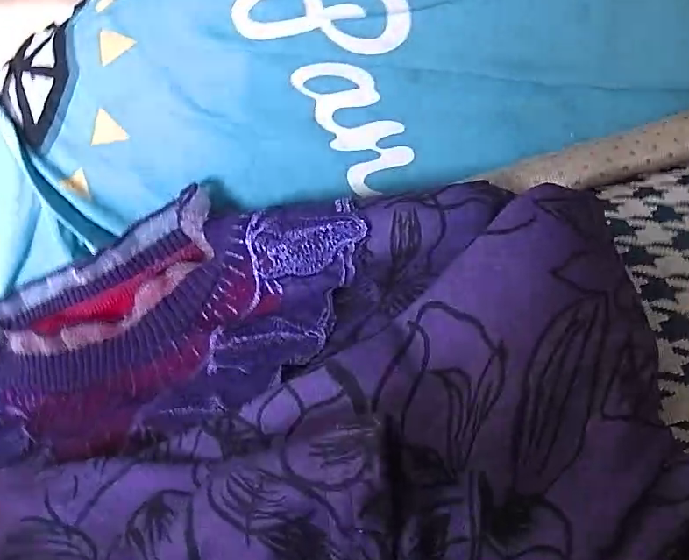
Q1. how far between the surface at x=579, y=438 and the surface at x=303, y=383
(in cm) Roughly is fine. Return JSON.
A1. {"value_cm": 10}

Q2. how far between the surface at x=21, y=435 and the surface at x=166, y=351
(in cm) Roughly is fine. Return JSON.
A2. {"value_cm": 10}

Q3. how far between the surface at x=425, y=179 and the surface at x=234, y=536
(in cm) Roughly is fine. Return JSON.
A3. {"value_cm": 21}

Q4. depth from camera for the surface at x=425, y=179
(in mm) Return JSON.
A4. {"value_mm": 335}

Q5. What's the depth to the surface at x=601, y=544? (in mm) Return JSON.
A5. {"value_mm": 138}

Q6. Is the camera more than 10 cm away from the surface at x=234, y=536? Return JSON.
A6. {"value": true}

